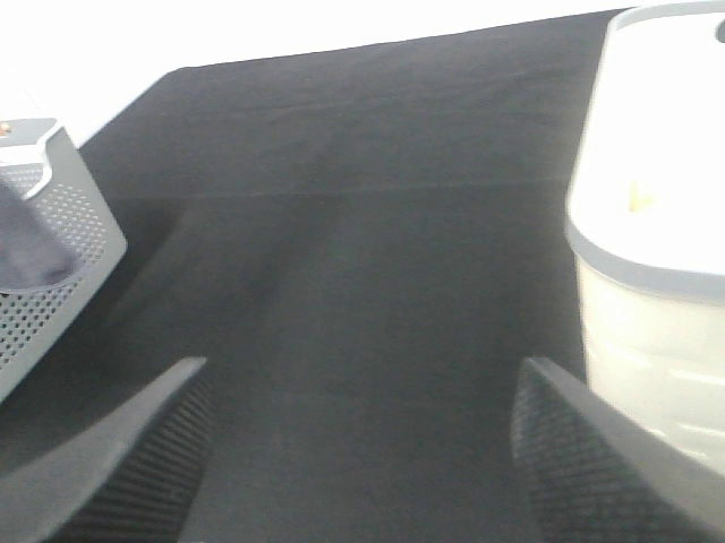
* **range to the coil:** not found
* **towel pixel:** (28,242)
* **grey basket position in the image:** (68,273)
